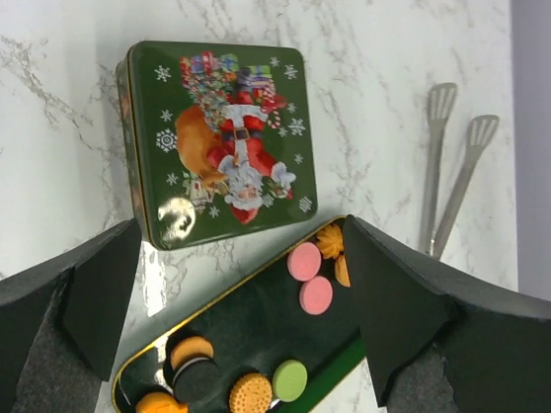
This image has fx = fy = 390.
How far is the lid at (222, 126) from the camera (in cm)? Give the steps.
Real size ≈ 16.4 cm
Endpoints: (214, 44), (233, 235)
Apparent size = √((233 − 214)² + (235 − 44)²) = 192 px
Depth = focal length × real size / apparent size = 390 × 16.4 / 192 = 33.3 cm
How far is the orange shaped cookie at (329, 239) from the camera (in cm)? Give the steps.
Real size ≈ 3.9 cm
Endpoints: (329, 225), (329, 258)
Apparent size = 258 − 225 = 33 px
Depth = focal length × real size / apparent size = 390 × 3.9 / 33 = 46.1 cm
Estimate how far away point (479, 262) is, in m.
0.639
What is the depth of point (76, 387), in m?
0.092
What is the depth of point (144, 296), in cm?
36.1
